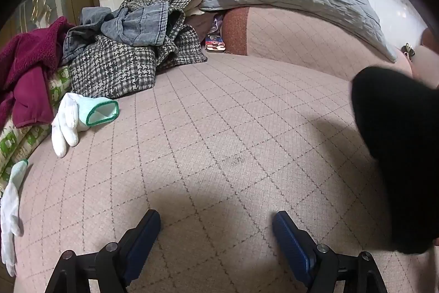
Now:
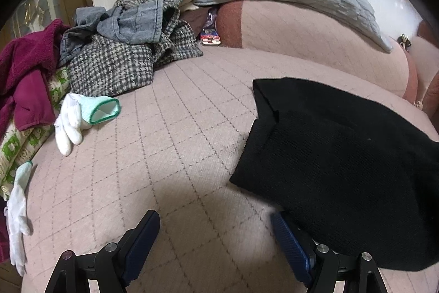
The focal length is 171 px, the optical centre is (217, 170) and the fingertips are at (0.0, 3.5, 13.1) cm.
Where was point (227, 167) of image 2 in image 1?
[229, 179]
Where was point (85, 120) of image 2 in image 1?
[82, 122]
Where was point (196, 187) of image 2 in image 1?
[194, 201]
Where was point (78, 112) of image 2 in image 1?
[75, 113]
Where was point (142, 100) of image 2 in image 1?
[142, 104]
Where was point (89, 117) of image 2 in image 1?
[85, 119]
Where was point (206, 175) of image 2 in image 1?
[205, 187]
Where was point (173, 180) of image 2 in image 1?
[169, 191]
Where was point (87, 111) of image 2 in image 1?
[84, 112]
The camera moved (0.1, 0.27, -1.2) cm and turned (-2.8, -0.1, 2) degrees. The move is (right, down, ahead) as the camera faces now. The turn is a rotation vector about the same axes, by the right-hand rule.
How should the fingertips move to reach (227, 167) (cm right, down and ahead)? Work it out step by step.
Match in image 1: (229, 179)
Lens distortion: small
Corrected for the turn = (229, 179) rotated by (2.8, 0.1, -2) degrees = (229, 170)
Parallax in y = 170 - 167 = 3 px, too small to triangulate
Depth ~ 15.2 cm
Right of the camera = (x - centre x) * depth / focal length = (227 - 217) * 15.2 / 171 = 0.9 cm
Down from the camera = (y - centre y) * depth / focal length = (167 - 170) * 15.2 / 171 = -0.3 cm
Offset = (right, down, depth) - fingertips = (0.9, -0.3, 15.2) - (0.0, 3.5, 13.1) = (0.9, -3.8, 2.1) cm
Between the fingers? no
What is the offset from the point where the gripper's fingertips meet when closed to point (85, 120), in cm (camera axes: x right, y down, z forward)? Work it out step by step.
Match in image 1: (82, 122)
Lens distortion: too large to triangulate
Depth ~ 17.8 cm
Right of the camera ~ -18.3 cm
Down from the camera ~ -6.9 cm
Offset = (right, down, depth) - fingertips = (-18.3, -6.9, 17.8) - (0.0, 3.5, 13.1) = (-18.3, -10.4, 4.7) cm
Between the fingers? no
